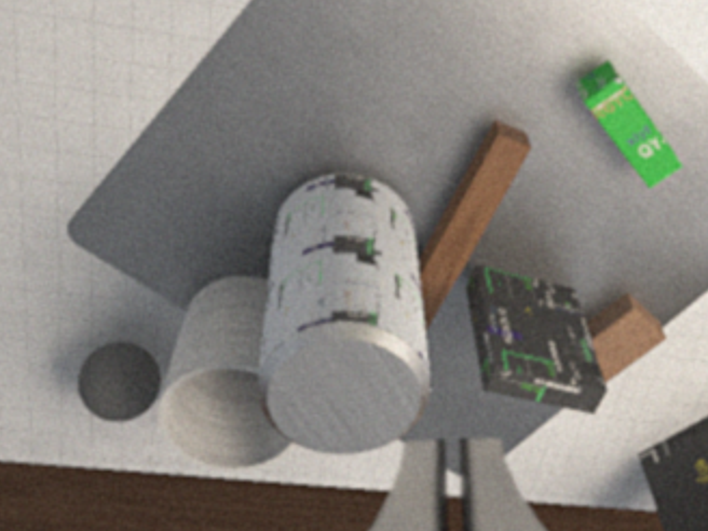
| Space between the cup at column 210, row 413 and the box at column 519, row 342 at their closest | 80 mm |
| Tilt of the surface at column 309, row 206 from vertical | 0° |
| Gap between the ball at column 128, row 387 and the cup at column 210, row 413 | 14 mm |
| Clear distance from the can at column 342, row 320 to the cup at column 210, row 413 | 9 mm |
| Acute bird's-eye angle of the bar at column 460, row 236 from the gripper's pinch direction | 63° |
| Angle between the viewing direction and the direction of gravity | 34° |
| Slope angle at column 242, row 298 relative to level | 86° |
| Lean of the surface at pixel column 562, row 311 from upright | 0° |
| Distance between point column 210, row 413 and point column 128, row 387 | 41 mm |
